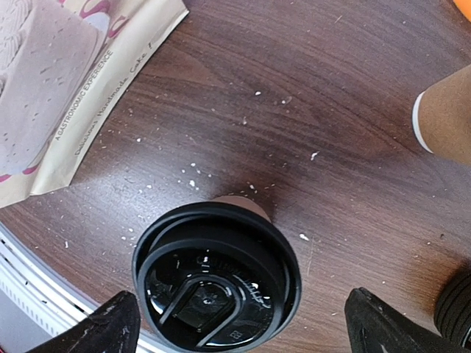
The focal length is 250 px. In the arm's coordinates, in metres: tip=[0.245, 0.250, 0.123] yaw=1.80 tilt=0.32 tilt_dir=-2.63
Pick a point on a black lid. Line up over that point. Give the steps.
Black lid: pixel (216, 275)
Going straight down, the gripper lands at: (244, 300)
Error right in the image ≈ -0.012 m
Error up in the image ≈ 0.012 m
Image right, in the arm's axes = (cos(yaw), sin(yaw)) = (cos(1.80), sin(1.80)) = (-0.227, 0.974)
Image up, in the arm's axes = (-sin(yaw), cos(yaw)) = (-0.974, -0.227)
Move = error right · image right + error up · image up = -0.012 · (-0.227, 0.974) + 0.012 · (-0.974, -0.227) = (-0.009, -0.014) m
Target = tip + move = (0.245, 0.250) + (-0.009, -0.014) = (0.236, 0.236) m
Length of the move = √((-0.009)² + (-0.014)²) = 0.017 m
Lined up to begin with (within 0.02 m)? 0.017 < 0.02, so yes
